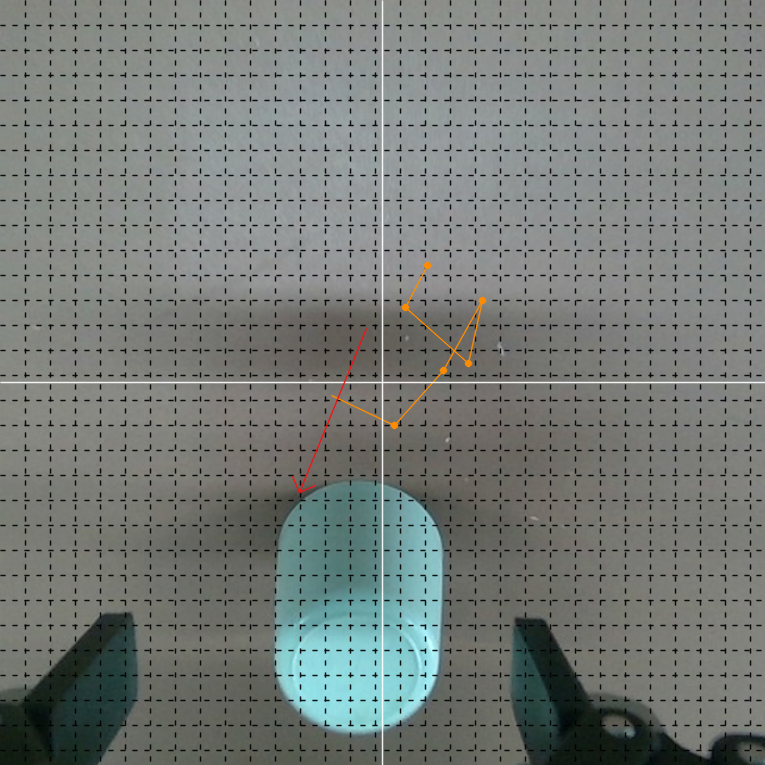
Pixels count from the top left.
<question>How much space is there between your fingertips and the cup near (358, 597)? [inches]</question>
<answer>2 inches.</answer>
